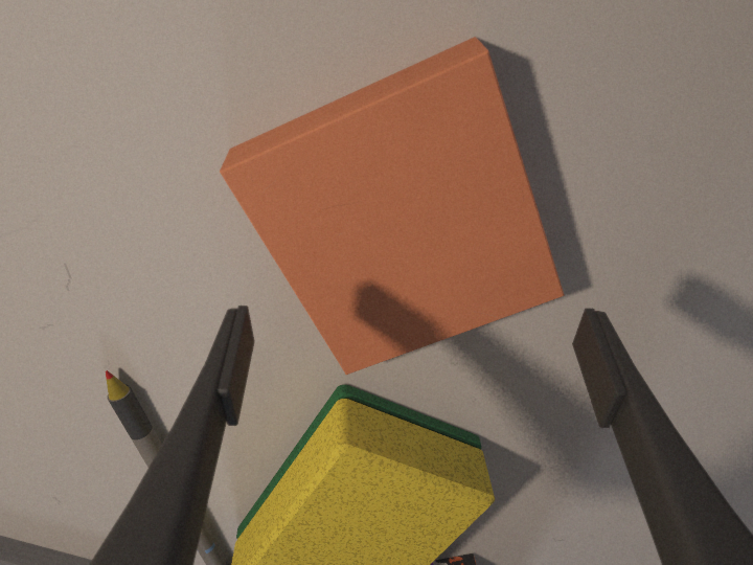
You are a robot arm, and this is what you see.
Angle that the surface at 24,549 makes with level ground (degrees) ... 90 deg
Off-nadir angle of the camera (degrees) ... 33 deg
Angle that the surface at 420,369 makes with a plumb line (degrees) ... 90 deg
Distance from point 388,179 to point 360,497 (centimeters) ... 10.8 cm
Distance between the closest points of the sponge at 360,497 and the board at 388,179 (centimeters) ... 1.8 cm
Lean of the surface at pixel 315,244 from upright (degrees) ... 90 deg
